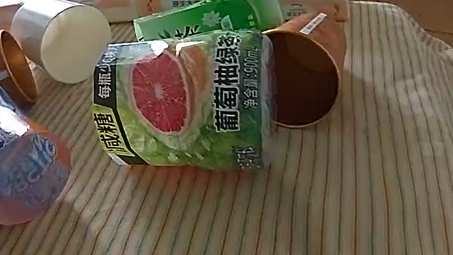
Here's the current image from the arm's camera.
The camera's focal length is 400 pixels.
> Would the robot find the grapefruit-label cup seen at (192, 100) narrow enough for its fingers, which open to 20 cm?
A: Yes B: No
A
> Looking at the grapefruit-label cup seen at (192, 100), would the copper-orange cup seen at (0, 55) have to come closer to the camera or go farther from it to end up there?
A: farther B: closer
B
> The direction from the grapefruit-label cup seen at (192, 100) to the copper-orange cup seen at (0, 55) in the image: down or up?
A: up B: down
A
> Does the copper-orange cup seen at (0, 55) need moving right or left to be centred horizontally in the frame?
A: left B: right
B
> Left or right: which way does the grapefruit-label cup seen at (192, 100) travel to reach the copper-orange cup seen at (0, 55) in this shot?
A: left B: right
A
